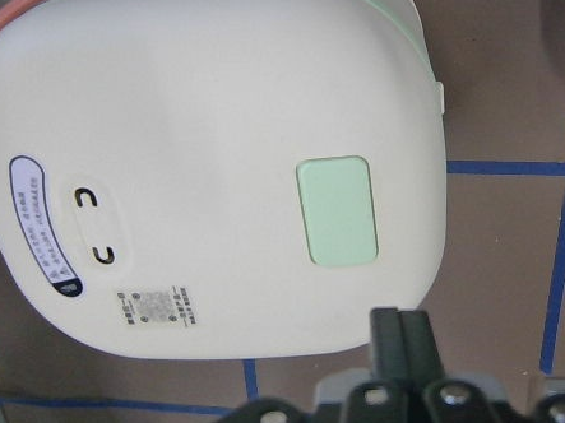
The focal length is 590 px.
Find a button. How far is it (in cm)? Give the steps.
Position in the image: (337, 210)
Edges: (302, 216), (373, 207)
Size in the image = √((373 - 302)² + (216 - 207)²) = 72 px
True size ≈ 2.6 cm
Distance from the camera = focal length × true size / size in the image = 590 × 2.6 / 72 = 21.3 cm
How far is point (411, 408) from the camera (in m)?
0.111
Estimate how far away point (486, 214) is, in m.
0.419
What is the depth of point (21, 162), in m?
0.212
